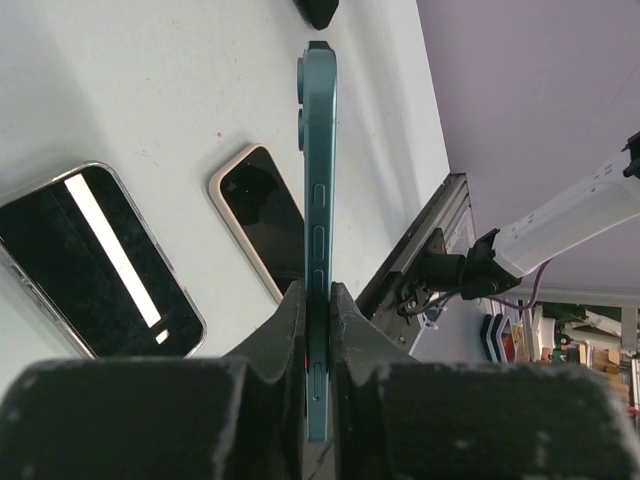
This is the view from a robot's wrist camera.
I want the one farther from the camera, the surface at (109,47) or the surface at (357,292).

surface at (357,292)

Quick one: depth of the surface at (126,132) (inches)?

10.3

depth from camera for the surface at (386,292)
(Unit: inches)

21.8

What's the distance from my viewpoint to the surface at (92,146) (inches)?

9.6

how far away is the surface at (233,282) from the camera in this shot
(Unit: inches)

13.2

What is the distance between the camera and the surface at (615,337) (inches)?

56.6

